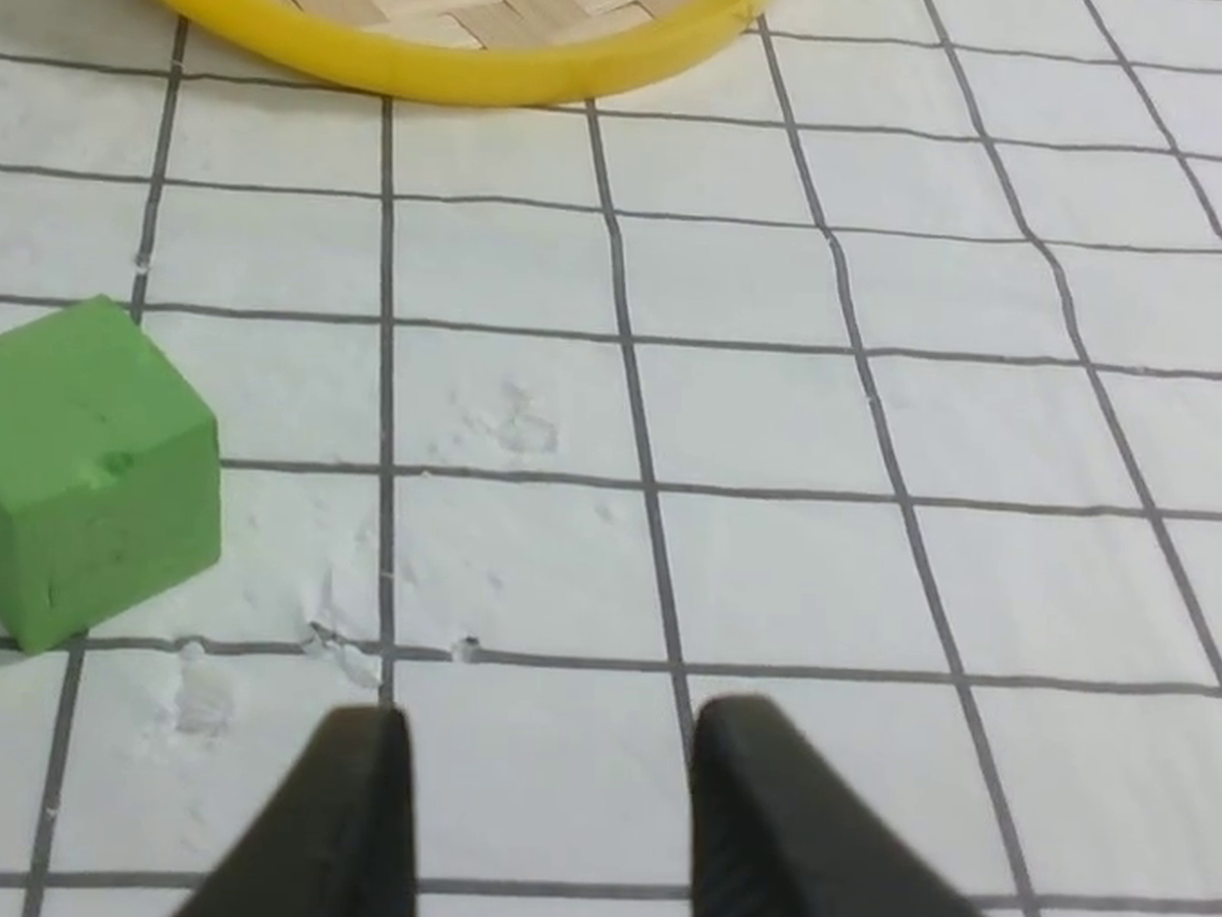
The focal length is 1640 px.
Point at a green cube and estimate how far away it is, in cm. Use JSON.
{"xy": [60, 416], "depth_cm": 24.3}
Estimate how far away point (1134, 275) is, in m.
0.361
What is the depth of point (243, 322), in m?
0.315
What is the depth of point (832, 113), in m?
0.394
